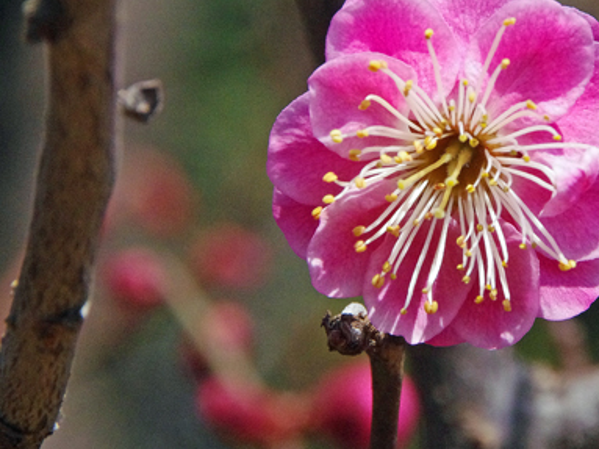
Work out how far the pink petal at x=396, y=33 is from the camera's viewpoint. (in inches) A rough figure will do.
3 inches
For this image, determine the depth of the knot on branch at x=351, y=330. (in inches) A rough figure will do.
3 inches
At what distance from the camera does the flower center appear? (in inches) A rough figure will do.
3 inches
